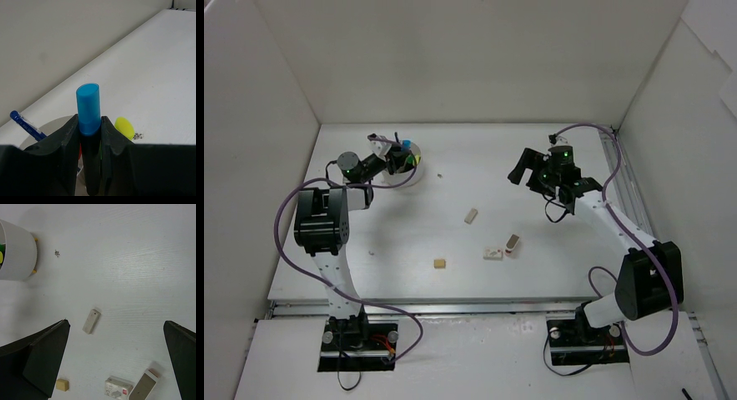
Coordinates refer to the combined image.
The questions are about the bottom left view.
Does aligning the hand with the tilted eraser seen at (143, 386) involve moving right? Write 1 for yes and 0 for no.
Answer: 1
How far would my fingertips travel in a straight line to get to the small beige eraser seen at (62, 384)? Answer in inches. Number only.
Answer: 13.0
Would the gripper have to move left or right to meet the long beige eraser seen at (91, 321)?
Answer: left
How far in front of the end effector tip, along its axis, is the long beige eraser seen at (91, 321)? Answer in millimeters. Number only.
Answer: 112
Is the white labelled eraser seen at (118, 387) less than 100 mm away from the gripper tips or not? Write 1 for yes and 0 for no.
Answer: 0
